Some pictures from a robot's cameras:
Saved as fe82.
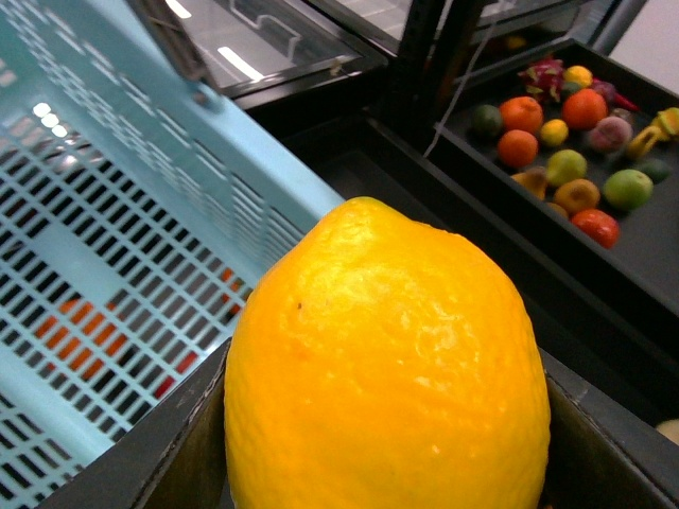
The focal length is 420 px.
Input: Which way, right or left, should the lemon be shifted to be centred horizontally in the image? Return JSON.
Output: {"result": "left"}
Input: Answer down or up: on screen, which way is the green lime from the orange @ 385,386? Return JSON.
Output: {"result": "up"}
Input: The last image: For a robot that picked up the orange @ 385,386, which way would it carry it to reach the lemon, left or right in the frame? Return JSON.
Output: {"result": "right"}
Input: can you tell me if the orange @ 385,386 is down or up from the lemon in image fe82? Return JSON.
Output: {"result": "down"}
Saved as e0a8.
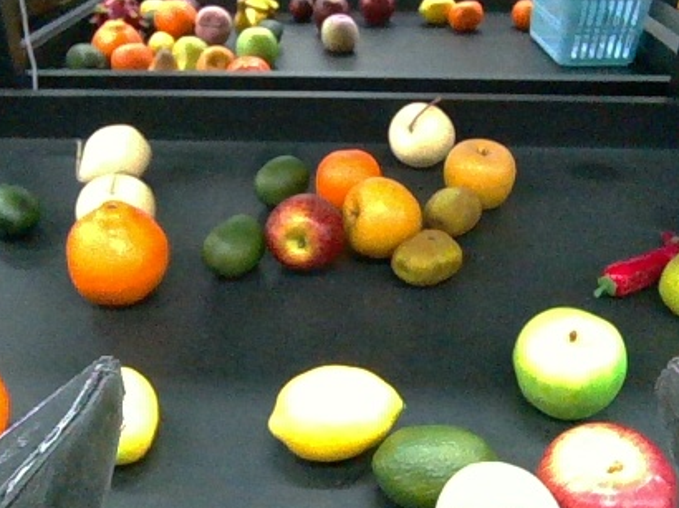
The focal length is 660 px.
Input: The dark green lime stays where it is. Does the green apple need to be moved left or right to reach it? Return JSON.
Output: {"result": "left"}
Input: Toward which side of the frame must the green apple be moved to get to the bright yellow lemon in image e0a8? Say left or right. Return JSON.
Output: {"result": "left"}
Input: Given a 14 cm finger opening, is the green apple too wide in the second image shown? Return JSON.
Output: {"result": false}
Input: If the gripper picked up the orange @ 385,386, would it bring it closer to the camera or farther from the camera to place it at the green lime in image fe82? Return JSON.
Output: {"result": "farther"}
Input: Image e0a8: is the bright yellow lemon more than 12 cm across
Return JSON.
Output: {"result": false}
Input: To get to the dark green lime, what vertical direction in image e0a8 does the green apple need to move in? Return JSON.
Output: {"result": "down"}
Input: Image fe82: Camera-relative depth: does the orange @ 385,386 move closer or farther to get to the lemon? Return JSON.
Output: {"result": "farther"}
